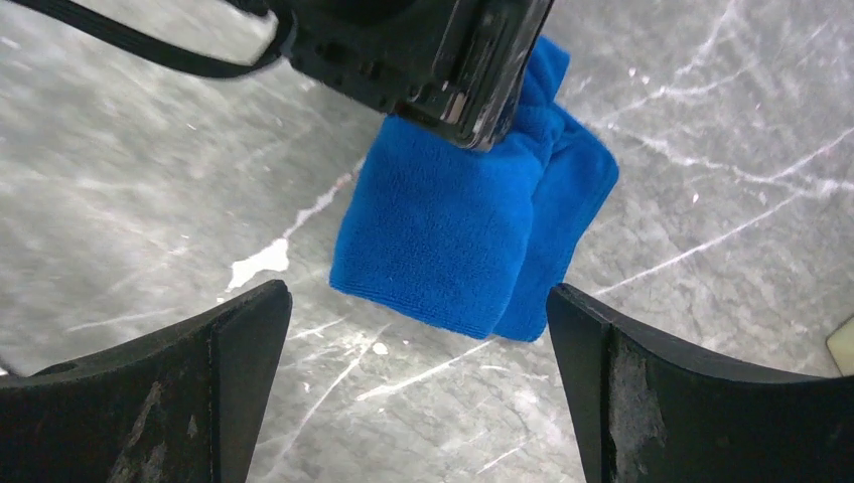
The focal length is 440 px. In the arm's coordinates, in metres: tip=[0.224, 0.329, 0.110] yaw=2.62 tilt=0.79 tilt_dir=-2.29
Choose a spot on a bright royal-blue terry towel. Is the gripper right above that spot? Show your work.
Bright royal-blue terry towel: at (466, 221)
Spot straight below the gripper: (402, 272)
Gap right in the picture ≈ 0.029 m
Gap up in the picture ≈ 0.022 m
Picture right, in the arm's axes = (cos(yaw), sin(yaw)) = (cos(2.62), sin(2.62)) = (-0.867, 0.498)
Picture up, in the arm's axes = (-sin(yaw), cos(yaw)) = (-0.498, -0.867)
Move = gap right · picture right + gap up · picture up = 0.029 · (-0.867, 0.498) + 0.022 · (-0.498, -0.867) = (-0.036, -0.005) m
Target = tip + move = (0.224, 0.329) + (-0.036, -0.005) = (0.188, 0.324) m
Distance to move = √((-0.036)² + (-0.005)²) = 0.036 m
Lined up (within 0.02 m)? 0.036 ≥ 0.02, so no
